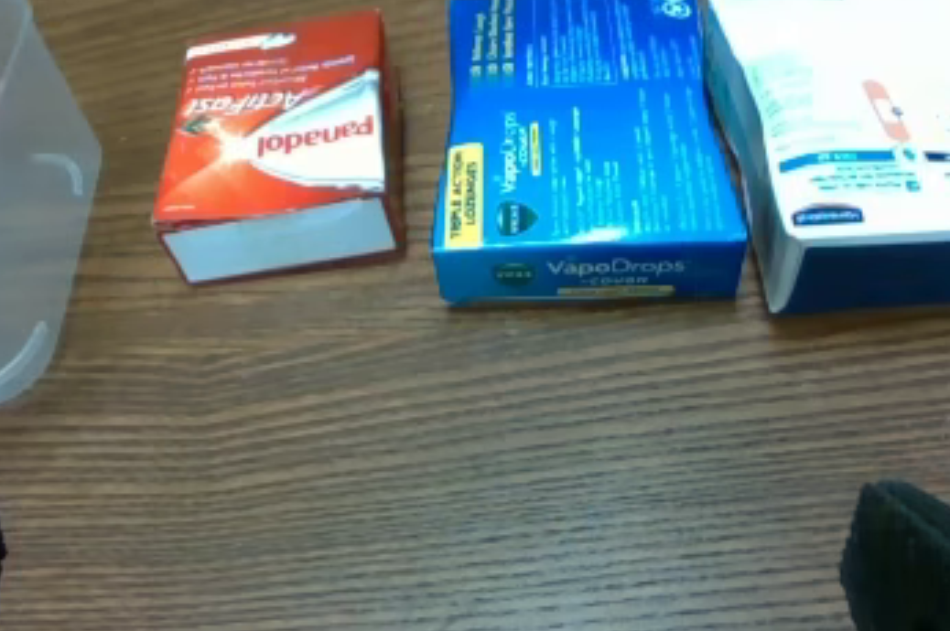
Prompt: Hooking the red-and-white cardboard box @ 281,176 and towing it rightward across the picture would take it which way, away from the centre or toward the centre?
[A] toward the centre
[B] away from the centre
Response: A

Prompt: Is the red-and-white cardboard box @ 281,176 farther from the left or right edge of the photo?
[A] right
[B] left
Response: A

